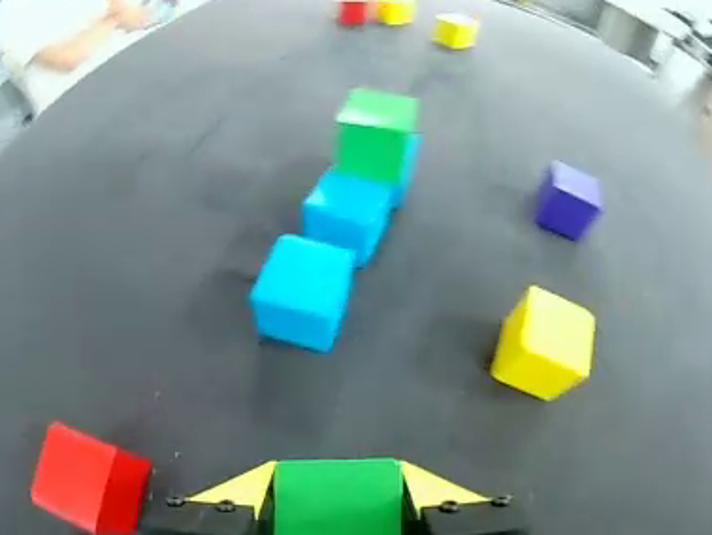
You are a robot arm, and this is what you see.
Along the viewing direction, how far away is pixel (x=226, y=16)? No need to be exact.
Depth: 41 cm.

What is the distance between the camera and pixel (x=44, y=243)? No need to be exact.
I'd estimate 18 cm.

Is pixel (x=362, y=68) more in the foreground than pixel (x=528, y=404)?
no

How far does pixel (x=112, y=238) lie from the point of view of this shot? No need to be exact.
Around 19 cm.

Distance from pixel (x=528, y=404) to pixel (x=289, y=145)? No need to be exact.
approx 20 cm

What's the range from the camera to pixel (x=289, y=145)? No need to be exact.
Approximately 24 cm.

